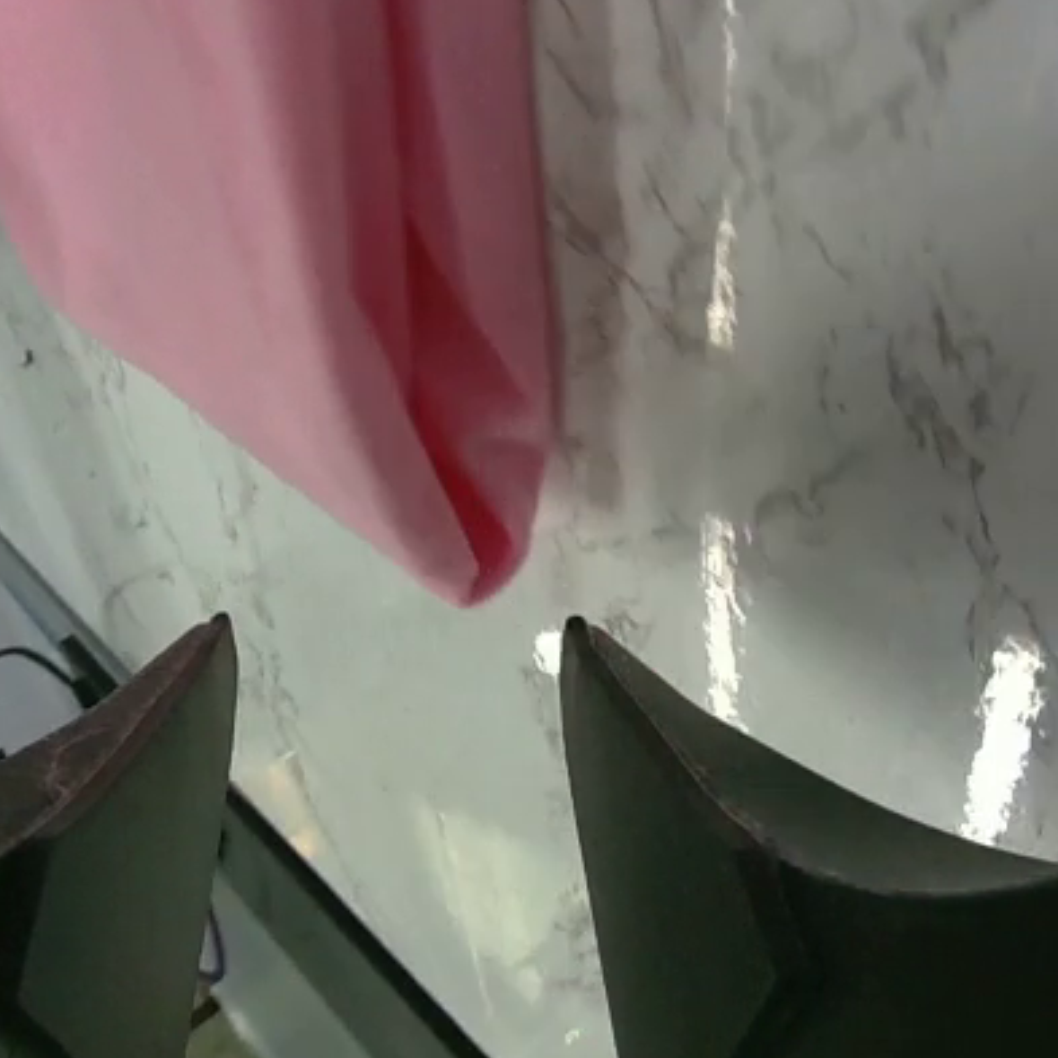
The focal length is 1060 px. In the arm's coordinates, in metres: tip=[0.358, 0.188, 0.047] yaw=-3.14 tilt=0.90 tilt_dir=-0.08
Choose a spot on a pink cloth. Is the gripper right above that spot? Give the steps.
Pink cloth: pixel (238, 71)
Where the gripper would land: (522, 568)
Offset right in the picture ≈ -0.038 m
Offset up in the picture ≈ 0.068 m
Picture right, in the arm's axes = (cos(yaw), sin(yaw)) = (cos(-3.14), sin(-3.14)) = (-1.000, -0.002)
Picture up, in the arm's axes = (-sin(yaw), cos(yaw)) = (0.002, -1.000)
Move = offset right × picture right + offset up × picture up = -0.038 × (-1.000, -0.002) + 0.068 × (0.002, -1.000) = (0.038, -0.068) m
Target = tip + move = (0.358, 0.188) + (0.038, -0.068) = (0.396, 0.120) m
Distance to move = √(0.038² + (-0.068)²) = 0.078 m
Lined up (within 0.02 m)? 0.078 ≥ 0.02, so no
